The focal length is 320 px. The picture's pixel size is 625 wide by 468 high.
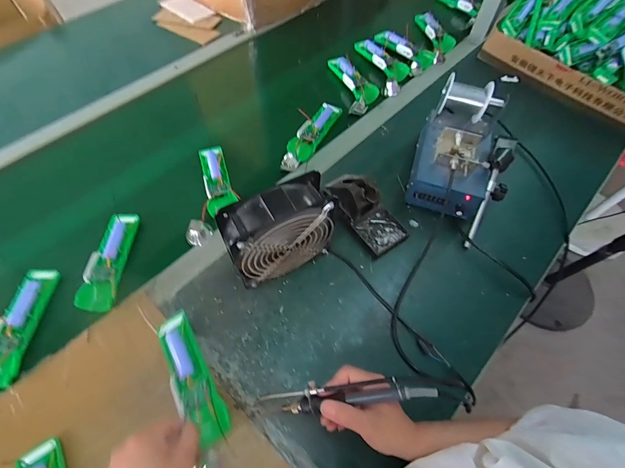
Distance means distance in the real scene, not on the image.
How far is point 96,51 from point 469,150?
3.010 ft

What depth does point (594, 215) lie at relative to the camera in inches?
44.09

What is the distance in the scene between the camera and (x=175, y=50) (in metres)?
0.84

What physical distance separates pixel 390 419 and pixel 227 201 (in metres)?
0.41

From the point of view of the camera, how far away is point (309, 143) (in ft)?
2.00

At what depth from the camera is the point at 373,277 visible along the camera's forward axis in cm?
48.8

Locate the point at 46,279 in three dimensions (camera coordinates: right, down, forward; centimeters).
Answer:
(-38.8, 6.7, 45.7)

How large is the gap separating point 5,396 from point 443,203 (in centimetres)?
64.2

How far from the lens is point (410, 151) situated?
23.47 inches

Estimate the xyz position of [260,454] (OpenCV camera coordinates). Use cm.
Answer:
(-6.0, 25.6, 35.7)

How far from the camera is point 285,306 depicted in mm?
462

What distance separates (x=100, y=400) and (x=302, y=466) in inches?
10.50

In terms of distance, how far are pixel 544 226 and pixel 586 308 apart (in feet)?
1.79

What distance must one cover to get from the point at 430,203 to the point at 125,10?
0.88 m

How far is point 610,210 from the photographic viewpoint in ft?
3.44

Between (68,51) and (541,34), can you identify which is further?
(68,51)

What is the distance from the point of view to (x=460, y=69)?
69.2 centimetres

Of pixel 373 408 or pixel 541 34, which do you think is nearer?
pixel 373 408

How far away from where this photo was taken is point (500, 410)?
875 mm

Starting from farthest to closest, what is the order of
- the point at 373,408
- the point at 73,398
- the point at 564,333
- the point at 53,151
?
the point at 564,333, the point at 53,151, the point at 73,398, the point at 373,408

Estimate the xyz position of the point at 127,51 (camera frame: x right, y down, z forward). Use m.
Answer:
(-0.477, -0.466, 0.834)

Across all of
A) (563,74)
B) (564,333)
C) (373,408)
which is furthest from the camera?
(564,333)
